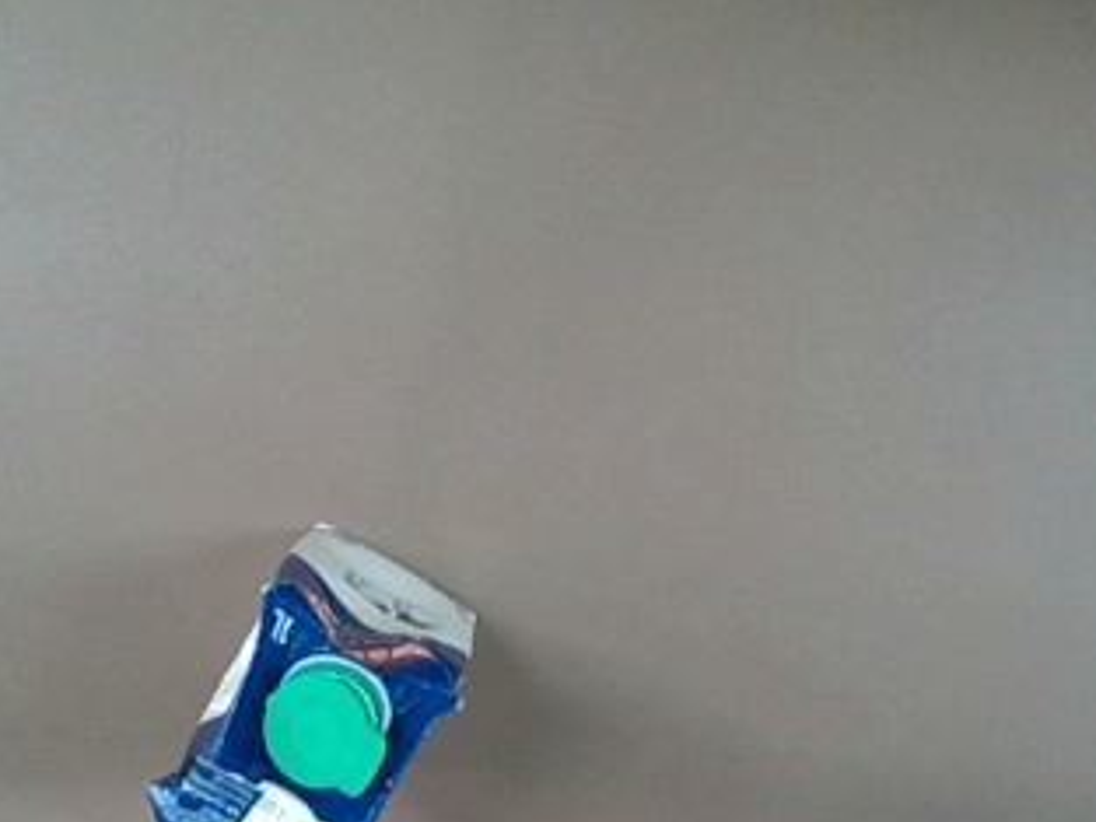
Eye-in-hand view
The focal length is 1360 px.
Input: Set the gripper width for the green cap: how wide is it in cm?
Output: 3.3 cm.
